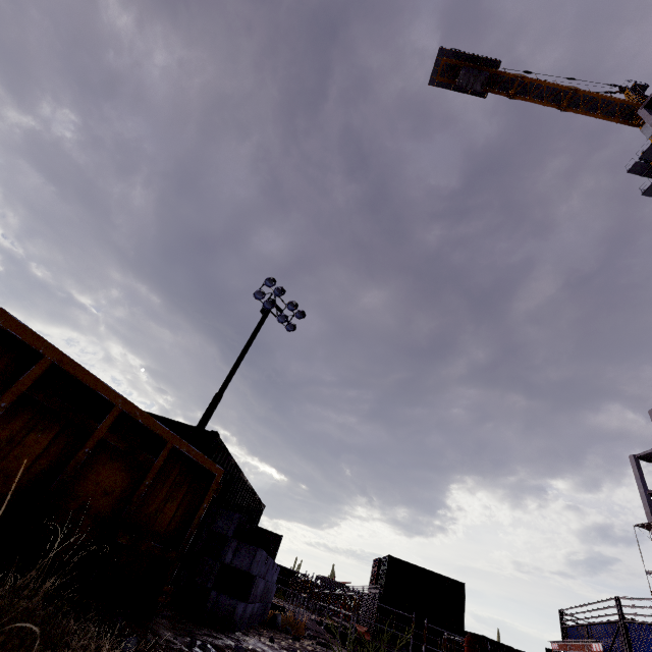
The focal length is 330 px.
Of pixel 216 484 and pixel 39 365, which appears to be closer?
pixel 39 365

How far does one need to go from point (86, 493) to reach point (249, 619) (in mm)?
4889

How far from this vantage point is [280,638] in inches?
235

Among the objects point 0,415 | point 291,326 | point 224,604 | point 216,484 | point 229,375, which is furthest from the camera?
point 291,326

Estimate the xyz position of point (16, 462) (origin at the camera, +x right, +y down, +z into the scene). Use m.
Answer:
(-2.53, 1.11, 2.66)

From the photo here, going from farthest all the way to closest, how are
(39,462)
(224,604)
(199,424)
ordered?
(199,424)
(224,604)
(39,462)

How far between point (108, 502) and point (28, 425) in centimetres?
112

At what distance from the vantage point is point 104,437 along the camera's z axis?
321cm

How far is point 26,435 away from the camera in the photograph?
107 inches

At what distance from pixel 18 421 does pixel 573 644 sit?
41.5 feet

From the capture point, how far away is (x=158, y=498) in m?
3.72

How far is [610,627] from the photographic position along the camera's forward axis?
23.9 feet

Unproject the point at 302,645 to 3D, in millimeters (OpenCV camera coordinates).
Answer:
(-437, 5825, 5945)

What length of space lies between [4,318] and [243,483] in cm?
734

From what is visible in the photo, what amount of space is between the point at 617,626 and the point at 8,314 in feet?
38.4

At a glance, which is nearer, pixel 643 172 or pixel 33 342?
pixel 33 342

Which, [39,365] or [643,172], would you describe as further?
[643,172]

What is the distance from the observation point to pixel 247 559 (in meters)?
5.78

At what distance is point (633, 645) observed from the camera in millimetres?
6543

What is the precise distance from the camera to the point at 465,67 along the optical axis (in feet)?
114

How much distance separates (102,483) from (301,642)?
18.1 feet

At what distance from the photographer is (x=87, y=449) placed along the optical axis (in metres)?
3.06

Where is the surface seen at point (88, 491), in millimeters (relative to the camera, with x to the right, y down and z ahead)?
(-2266, 1577, 3105)
